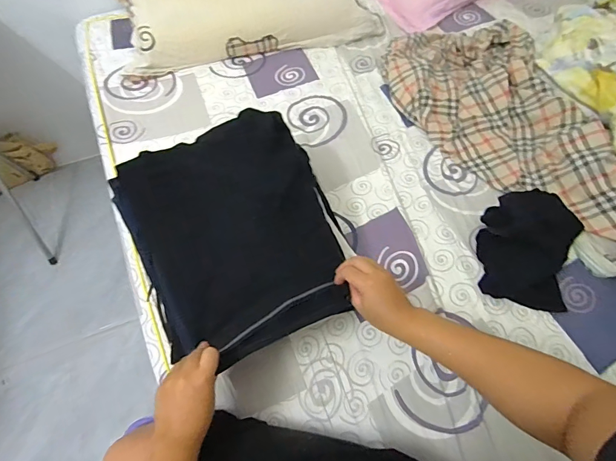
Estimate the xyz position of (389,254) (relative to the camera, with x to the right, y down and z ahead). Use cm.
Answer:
(14.1, 4.2, 67.0)

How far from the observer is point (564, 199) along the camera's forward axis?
725mm

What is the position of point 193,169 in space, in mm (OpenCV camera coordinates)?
(-180, -96, 585)

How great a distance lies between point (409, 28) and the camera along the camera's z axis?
1063mm

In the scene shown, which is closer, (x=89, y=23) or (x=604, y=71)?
(x=604, y=71)

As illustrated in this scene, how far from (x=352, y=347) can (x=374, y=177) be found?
0.335 meters

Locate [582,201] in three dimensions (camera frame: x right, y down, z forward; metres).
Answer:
(0.501, -0.054, 0.708)

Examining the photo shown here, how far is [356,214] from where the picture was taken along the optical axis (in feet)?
2.351

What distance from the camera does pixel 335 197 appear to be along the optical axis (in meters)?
0.743

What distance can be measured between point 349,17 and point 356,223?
1.985ft

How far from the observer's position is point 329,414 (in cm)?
55.7

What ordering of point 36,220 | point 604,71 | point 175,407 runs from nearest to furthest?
point 175,407 < point 604,71 < point 36,220

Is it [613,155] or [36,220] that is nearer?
[613,155]

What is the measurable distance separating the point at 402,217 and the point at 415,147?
20.1 cm

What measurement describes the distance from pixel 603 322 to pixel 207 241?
0.632 metres

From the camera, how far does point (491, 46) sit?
0.954 m

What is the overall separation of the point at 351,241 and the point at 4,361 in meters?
1.080

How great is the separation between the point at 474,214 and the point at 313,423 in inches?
18.16

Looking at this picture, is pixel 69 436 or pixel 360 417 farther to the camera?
pixel 69 436

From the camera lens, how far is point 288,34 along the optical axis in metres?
0.978

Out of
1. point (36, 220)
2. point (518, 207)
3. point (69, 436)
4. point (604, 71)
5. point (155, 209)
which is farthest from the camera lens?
point (36, 220)

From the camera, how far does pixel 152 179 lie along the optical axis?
0.558 metres

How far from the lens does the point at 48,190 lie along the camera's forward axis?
1.375 metres
